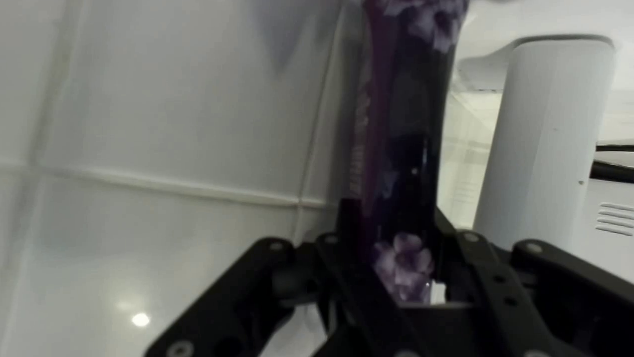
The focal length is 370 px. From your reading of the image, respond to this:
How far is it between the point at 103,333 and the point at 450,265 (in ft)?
0.404

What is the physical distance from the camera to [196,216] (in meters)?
0.144

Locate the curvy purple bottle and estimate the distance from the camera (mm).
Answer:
(405,114), 136 mm

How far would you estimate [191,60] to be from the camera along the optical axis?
0.131 metres

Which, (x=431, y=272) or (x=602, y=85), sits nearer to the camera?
(x=431, y=272)

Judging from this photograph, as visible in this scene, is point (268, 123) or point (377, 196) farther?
point (268, 123)

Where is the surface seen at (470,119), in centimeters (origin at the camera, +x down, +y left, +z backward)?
(-5.8, -15.0, -35.8)

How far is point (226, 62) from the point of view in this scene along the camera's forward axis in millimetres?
142

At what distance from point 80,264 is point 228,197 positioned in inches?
2.23

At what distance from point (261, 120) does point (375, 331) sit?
0.108 meters

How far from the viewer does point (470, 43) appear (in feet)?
0.720

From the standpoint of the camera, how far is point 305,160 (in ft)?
0.608

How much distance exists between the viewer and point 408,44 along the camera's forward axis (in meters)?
0.133

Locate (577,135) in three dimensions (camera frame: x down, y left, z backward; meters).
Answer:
(-0.022, -0.132, -0.185)

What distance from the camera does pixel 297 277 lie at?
0.381 ft

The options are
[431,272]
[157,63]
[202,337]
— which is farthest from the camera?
[431,272]

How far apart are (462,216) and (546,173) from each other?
22.8 centimetres

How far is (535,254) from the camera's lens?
0.381ft
